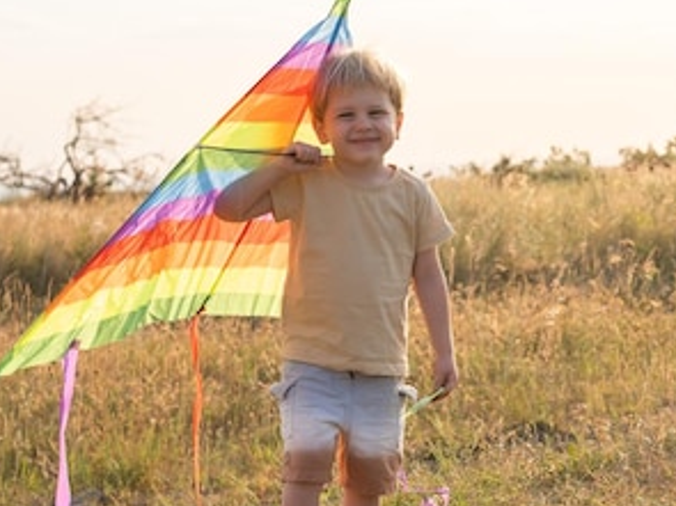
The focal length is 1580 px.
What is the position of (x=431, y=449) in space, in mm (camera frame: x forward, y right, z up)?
(7140, 426, -897)

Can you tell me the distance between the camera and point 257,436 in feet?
25.3

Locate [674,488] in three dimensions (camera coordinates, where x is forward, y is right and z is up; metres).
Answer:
(5.77, 1.25, -0.88)

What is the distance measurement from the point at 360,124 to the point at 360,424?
3.06 ft

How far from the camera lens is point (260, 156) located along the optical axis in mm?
5123

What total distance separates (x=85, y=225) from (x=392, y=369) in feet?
27.6

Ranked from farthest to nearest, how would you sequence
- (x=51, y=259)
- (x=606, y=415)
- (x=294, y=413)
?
(x=51, y=259)
(x=606, y=415)
(x=294, y=413)

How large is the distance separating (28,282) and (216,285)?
736 centimetres

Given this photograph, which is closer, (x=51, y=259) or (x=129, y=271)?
(x=129, y=271)

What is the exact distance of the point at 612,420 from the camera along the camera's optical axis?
7.24 m

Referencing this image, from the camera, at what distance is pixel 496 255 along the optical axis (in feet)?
40.2

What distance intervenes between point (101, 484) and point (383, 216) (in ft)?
8.98

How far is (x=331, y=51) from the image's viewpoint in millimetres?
5266

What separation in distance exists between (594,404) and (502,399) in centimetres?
47

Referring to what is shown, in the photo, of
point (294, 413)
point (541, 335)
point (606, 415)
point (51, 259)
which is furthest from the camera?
point (51, 259)

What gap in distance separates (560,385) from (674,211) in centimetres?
521

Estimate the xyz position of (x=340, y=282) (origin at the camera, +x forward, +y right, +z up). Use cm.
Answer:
(494, 1, -9)

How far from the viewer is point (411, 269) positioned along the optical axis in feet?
16.7

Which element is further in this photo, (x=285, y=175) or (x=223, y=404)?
(x=223, y=404)

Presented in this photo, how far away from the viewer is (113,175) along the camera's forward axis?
17.1 meters

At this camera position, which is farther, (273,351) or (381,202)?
(273,351)

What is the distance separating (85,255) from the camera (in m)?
12.7

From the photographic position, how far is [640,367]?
326 inches
